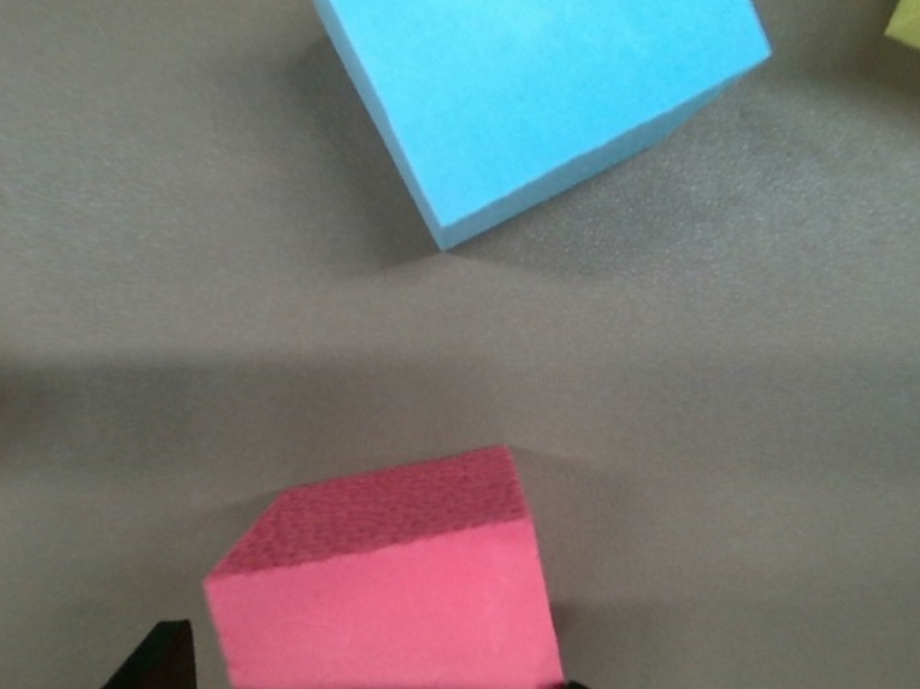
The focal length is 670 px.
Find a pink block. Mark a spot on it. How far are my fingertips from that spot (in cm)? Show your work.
Where the fingertips would meet: pixel (384, 632), depth ~ 16.4 cm
Pink block: pixel (379, 607), depth ~ 11.6 cm
Forward = object depth - fingertip depth = 11.6 - 16.4 = -4.8 cm
Right of the fingertips ~ 0.2 cm
Down from the fingertips ~ -2.2 cm
Total distance = sqrt(forward**2 + right**2 + down**2) = sqrt((-4.8)**2 + 0.2**2 + (-2.2)**2) = 5.3 cm
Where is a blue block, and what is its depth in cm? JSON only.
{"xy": [505, 86], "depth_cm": 10.5}
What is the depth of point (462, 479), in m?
0.147
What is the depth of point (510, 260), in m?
0.165
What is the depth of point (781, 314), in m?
0.164
